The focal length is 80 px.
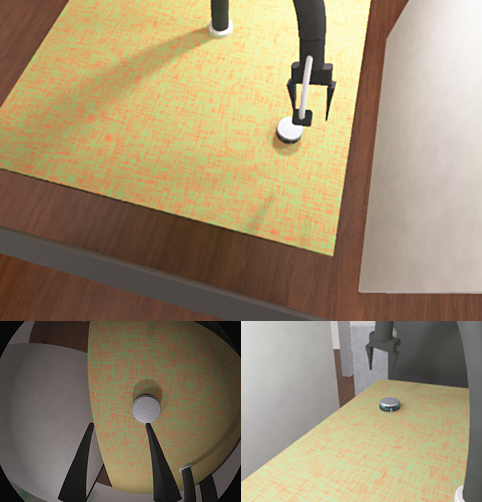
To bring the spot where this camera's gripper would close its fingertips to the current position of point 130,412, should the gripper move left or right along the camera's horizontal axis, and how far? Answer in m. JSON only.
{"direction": "right", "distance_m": 0.035}

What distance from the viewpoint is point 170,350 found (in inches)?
6.20

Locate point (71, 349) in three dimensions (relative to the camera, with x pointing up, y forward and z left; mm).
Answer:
(467, 407, 368)

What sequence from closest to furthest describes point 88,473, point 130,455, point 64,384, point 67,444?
point 130,455 → point 64,384 → point 67,444 → point 88,473

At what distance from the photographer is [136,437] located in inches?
11.84

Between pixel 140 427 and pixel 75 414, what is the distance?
0.545m

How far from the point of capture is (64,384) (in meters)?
0.452

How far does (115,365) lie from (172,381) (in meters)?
0.173

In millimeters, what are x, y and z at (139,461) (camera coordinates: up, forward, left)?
(-252, 357, -95)

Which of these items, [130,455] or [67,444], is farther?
[67,444]

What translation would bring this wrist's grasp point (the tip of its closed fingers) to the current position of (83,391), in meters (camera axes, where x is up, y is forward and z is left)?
(0.198, 0.550, 0.330)

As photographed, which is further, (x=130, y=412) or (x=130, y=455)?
(x=130, y=455)

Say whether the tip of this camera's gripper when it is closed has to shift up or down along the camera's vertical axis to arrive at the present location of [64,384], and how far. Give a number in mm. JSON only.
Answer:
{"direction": "up", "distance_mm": 204}

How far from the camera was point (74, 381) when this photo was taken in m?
0.541

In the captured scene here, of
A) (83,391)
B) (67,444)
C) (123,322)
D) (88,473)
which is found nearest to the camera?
(123,322)

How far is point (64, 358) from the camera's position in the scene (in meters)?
0.389

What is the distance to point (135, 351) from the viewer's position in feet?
0.614

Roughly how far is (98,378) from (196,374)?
32.2 cm

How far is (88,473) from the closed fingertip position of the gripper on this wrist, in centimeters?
105.7

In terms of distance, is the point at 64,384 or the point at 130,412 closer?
the point at 130,412

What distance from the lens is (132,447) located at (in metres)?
0.327

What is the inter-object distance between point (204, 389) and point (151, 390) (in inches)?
7.99

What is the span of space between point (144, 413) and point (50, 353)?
1.942 feet

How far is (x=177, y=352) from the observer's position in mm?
153

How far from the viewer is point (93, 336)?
0.609 feet

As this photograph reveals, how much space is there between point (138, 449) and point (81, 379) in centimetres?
66.5

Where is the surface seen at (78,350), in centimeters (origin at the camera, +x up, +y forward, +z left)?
(50.0, 48.4, 34.7)
